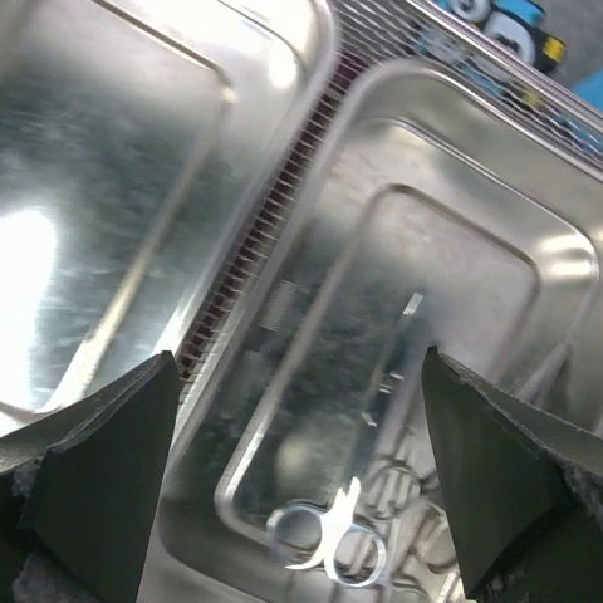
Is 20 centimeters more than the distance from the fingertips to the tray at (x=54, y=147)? Yep.
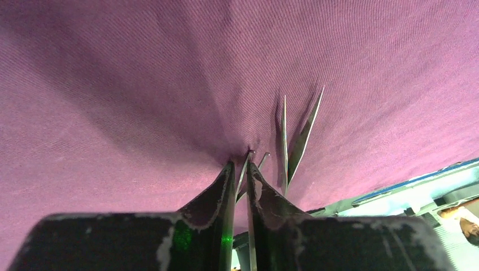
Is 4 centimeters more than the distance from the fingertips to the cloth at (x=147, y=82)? Nope.
